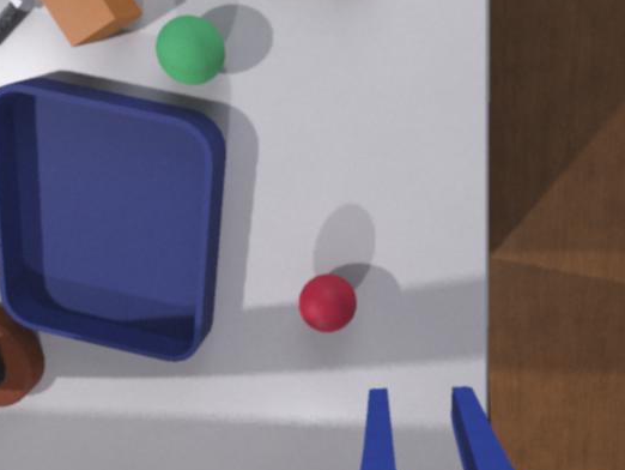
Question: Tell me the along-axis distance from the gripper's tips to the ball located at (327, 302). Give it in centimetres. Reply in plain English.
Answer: The fingertips would draw even with the ball located at (327, 302) after a forward move of 28.8cm.

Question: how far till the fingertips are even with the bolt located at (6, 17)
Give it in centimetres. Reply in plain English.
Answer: The remaining forward travel before the fingers are even with the bolt located at (6, 17) is 33.4cm.

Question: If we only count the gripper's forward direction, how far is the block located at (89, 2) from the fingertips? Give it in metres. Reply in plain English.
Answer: Ignoring sideways offset, the block located at (89, 2) is ahead of the fingertips along the gripper's pointing direction by 0.297m.

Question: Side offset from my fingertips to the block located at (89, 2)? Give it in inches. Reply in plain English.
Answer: The left/right displacement of the block located at (89, 2) relative to the tool tip is 6.3in to the left.

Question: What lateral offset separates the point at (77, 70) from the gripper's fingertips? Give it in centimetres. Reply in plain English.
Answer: The TCP must translate sideways to align with the point at (77, 70), by 18.9cm to the left.

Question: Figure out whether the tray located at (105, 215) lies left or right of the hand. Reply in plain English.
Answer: To reach the tray located at (105, 215), the hand has to go left.

